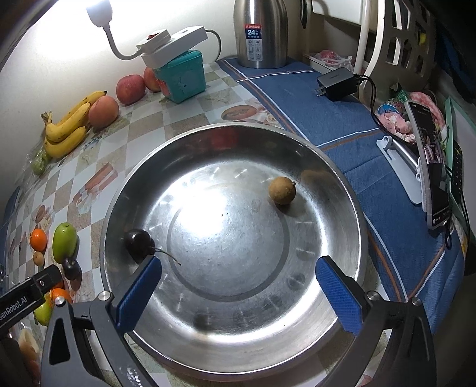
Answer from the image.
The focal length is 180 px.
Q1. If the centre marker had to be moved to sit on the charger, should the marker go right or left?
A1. Right

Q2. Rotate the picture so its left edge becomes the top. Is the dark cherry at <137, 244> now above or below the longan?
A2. Above

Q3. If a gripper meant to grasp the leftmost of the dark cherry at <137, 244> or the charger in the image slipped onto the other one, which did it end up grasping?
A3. The charger

